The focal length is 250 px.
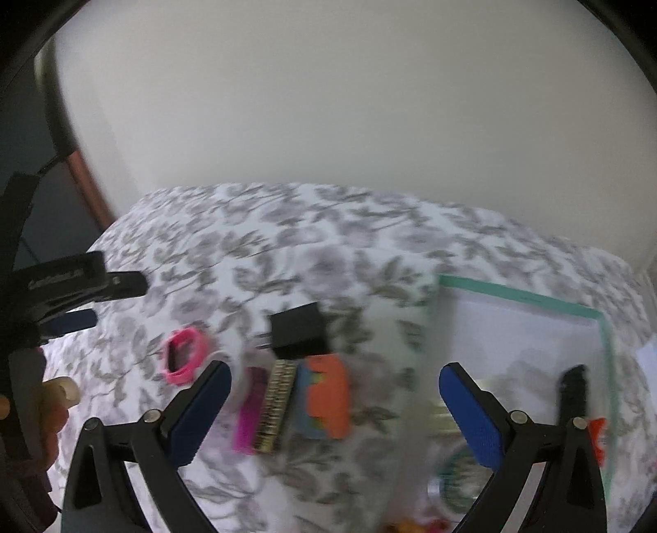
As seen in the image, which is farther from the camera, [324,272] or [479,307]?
[324,272]

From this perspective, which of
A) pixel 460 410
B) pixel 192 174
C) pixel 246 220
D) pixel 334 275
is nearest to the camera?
pixel 460 410

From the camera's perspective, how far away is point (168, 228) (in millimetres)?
415

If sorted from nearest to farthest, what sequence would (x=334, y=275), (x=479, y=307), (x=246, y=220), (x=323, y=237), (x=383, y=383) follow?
1. (x=383, y=383)
2. (x=479, y=307)
3. (x=334, y=275)
4. (x=323, y=237)
5. (x=246, y=220)

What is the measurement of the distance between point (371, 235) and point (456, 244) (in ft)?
0.366

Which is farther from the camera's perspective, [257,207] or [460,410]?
[257,207]

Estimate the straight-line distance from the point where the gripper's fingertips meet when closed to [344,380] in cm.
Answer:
6.9

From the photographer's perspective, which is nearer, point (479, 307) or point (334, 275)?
point (479, 307)

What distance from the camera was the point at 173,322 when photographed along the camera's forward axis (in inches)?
10.45

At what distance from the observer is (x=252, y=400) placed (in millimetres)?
184

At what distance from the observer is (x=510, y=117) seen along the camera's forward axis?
0.226 m

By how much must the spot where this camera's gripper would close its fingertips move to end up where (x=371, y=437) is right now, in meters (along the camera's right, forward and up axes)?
(0.029, 0.042, -0.079)

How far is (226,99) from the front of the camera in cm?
36.6

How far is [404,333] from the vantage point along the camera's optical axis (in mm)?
226

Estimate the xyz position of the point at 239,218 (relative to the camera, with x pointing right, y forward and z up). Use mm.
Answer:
(-154, 387, 116)

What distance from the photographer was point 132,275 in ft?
0.448

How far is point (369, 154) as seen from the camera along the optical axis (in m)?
0.363

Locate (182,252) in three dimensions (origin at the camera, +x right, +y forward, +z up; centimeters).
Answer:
(-24.4, 35.5, 5.9)

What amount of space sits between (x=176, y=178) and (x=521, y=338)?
818 mm

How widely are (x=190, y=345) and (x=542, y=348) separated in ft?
1.223

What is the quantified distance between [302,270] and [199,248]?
18.9 centimetres

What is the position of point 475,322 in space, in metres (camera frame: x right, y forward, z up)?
(0.139, 0.218, -0.033)

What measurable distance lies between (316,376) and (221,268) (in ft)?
0.680

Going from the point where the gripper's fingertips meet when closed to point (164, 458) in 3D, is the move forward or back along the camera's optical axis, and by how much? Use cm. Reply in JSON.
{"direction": "back", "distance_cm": 8.5}

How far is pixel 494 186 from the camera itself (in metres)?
0.311

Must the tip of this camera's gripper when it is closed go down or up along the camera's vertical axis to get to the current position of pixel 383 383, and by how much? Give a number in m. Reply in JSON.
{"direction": "down", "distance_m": 0.043}

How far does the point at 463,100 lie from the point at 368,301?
12.27 inches
